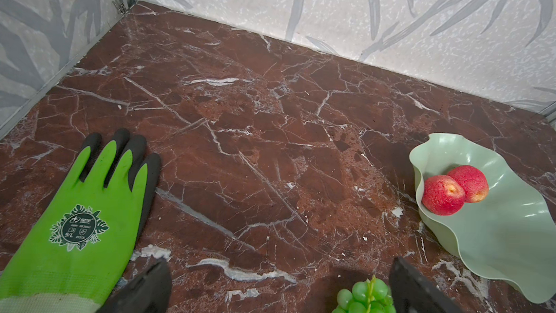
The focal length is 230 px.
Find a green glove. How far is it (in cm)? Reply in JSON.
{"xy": [64, 270], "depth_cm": 21.5}
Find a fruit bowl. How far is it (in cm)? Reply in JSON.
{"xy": [503, 236], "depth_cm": 35.5}
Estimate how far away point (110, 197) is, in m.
0.26
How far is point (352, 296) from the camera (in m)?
0.24
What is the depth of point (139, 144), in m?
0.30
